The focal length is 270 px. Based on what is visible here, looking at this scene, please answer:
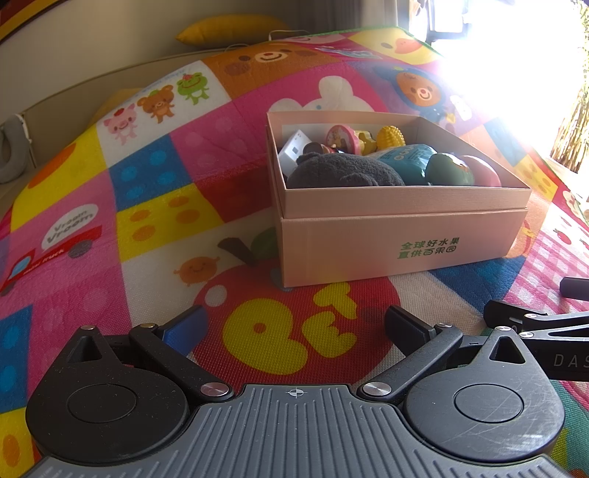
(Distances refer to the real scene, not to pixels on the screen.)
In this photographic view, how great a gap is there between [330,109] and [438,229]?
26.4 centimetres

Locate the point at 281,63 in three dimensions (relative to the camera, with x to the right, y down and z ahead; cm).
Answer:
(-2.0, -27.8, 36.1)

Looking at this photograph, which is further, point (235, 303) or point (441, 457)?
point (235, 303)

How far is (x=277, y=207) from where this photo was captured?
0.167 m

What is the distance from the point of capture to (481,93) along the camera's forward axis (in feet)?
1.359

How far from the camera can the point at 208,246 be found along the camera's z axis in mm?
213

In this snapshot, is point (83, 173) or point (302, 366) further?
point (83, 173)

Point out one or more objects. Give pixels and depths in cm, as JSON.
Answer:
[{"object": "teal toy", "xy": [405, 165], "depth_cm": 19.7}, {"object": "yellow knobbly toy", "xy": [392, 138], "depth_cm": 26.4}, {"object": "play mat", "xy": [147, 220], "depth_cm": 24.6}, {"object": "pink round toy", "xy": [482, 170], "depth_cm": 16.5}, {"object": "dark grey plush", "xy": [342, 172], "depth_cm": 15.5}, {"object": "pink cardboard box", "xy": [398, 235], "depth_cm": 15.9}]

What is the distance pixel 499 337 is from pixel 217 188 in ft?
0.925

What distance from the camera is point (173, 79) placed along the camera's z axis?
341mm

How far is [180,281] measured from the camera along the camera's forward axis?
18.3 cm

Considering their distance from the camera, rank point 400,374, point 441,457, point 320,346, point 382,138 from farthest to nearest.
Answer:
1. point 382,138
2. point 320,346
3. point 400,374
4. point 441,457

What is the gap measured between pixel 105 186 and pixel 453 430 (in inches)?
15.41

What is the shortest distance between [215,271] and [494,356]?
0.174m

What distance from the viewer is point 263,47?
1.306ft

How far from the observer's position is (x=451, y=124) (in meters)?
0.376

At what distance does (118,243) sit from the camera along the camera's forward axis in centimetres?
21.7

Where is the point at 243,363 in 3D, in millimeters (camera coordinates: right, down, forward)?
(-27, 64, 135)
